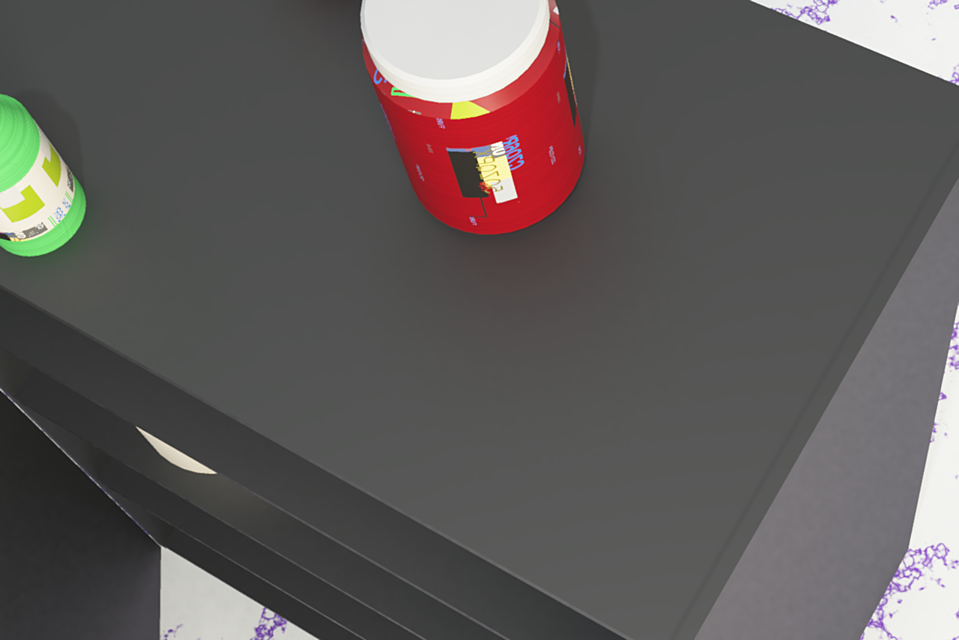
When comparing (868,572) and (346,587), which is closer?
(346,587)

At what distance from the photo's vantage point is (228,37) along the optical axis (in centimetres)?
85.5

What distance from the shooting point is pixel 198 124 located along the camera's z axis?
2.744 feet

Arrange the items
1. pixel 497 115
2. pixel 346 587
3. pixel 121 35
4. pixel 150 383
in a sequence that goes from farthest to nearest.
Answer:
pixel 346 587, pixel 150 383, pixel 121 35, pixel 497 115

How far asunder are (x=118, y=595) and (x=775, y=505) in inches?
28.06

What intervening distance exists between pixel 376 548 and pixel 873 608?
1.750 feet

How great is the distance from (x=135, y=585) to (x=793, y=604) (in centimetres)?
61.3

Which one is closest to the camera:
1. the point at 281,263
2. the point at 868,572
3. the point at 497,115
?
the point at 497,115

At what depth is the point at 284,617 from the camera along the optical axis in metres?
1.38

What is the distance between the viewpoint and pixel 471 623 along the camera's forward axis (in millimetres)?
1036

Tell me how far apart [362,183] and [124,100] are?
0.423ft

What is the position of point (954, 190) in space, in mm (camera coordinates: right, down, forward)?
(205, -56, 771)

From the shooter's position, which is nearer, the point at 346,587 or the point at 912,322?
the point at 912,322

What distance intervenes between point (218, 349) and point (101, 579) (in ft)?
1.79

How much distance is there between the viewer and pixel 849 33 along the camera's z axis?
1533mm

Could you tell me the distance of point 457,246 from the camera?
0.79 m

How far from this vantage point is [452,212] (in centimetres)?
77.1

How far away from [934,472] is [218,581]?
0.56 meters

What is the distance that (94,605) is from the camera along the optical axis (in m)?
1.26

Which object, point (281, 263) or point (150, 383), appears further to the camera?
point (150, 383)

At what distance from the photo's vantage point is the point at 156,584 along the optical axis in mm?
1404

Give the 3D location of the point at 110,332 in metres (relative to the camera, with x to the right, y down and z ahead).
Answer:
(-0.164, 0.006, 0.797)

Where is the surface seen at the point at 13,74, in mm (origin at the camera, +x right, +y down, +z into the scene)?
(-226, -119, 865)
